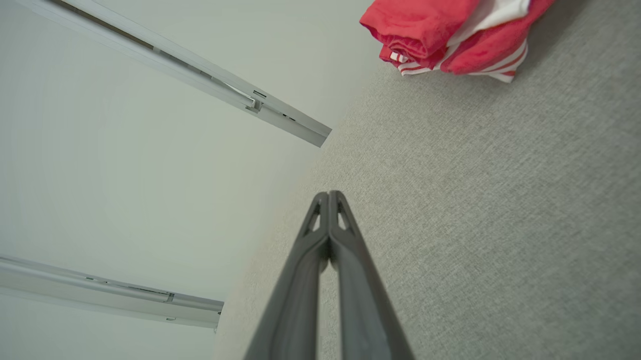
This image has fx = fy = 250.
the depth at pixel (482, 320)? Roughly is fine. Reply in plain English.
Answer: Pixel (482, 320) lies at roughly 5 inches from the camera.
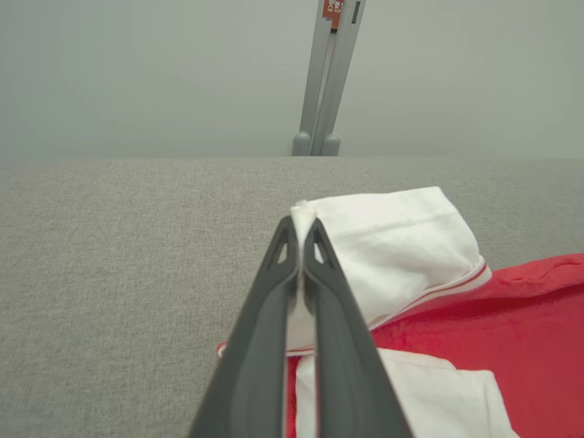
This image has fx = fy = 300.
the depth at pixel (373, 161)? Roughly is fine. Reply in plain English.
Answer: Pixel (373, 161) lies at roughly 15 inches from the camera.
